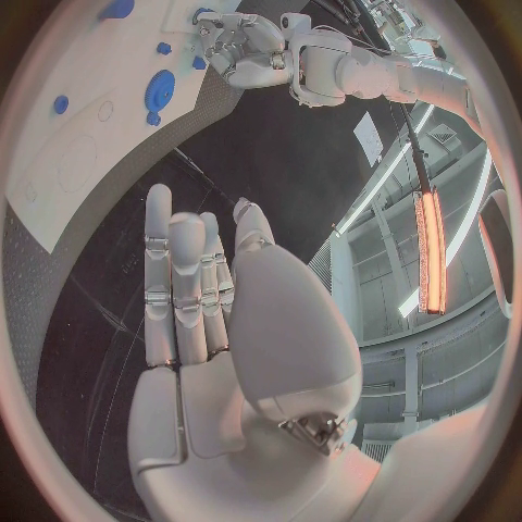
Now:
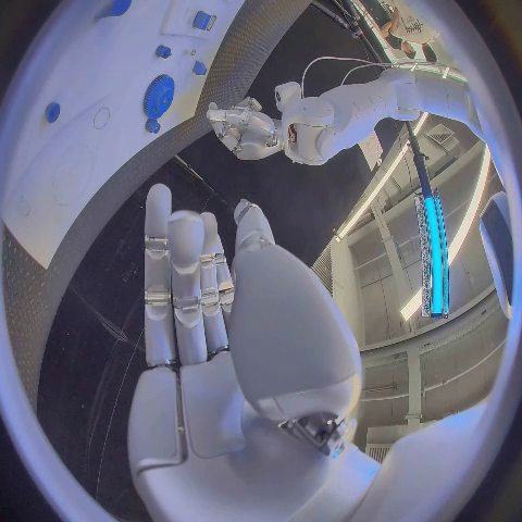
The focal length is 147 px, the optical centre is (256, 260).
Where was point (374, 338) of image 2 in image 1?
[372, 335]
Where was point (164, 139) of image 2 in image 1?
[165, 132]
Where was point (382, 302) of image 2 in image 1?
[381, 299]
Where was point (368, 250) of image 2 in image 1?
[367, 247]
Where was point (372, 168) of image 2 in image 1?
[372, 164]
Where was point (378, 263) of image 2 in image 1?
[378, 260]
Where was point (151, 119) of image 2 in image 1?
[152, 112]
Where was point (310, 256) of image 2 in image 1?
[309, 250]
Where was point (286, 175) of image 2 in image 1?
[286, 169]
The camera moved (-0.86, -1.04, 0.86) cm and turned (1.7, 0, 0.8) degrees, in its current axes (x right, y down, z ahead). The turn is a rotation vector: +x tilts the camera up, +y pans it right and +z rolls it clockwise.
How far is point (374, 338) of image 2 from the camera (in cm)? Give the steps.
Same point in image 1: (372, 335)
Lens distortion: too large to triangulate
Depth ≈ 191.8 cm
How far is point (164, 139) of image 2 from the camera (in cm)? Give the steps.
Same point in image 1: (165, 132)
Lens distortion: too large to triangulate
Depth ≈ 25.1 cm
